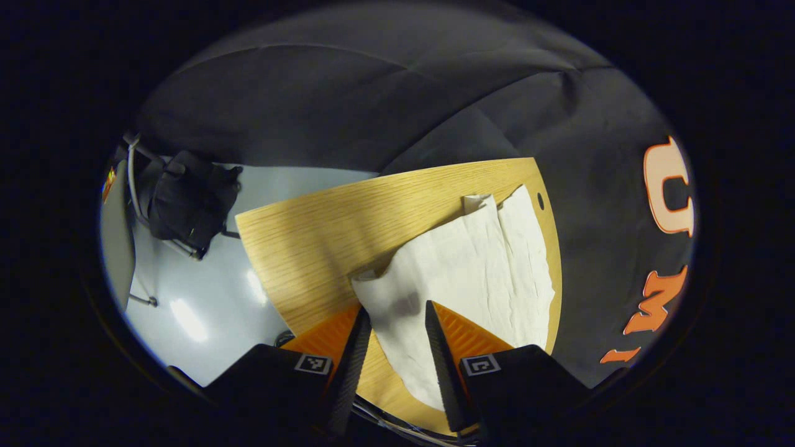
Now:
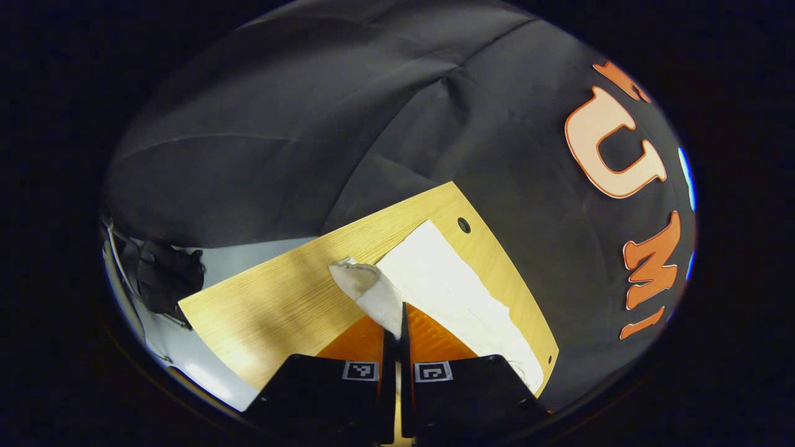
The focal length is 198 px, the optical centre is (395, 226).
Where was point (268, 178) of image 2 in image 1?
[360, 99]
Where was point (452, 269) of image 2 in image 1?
[531, 239]
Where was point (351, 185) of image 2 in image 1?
[440, 131]
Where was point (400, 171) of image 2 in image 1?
[493, 131]
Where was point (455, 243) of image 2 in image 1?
[536, 214]
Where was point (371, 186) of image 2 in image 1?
[461, 138]
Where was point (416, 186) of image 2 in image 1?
[501, 151]
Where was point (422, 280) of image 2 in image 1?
[515, 240]
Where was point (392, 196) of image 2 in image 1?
[477, 154]
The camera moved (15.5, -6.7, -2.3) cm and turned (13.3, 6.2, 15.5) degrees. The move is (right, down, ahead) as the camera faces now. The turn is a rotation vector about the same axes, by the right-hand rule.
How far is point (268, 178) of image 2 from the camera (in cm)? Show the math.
Same point in image 1: (360, 99)
Lens distortion: too large to triangulate
Depth ≈ 48.5 cm
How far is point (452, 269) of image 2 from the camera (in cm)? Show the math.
Same point in image 1: (531, 239)
Lens distortion: too large to triangulate
Depth ≈ 43.4 cm
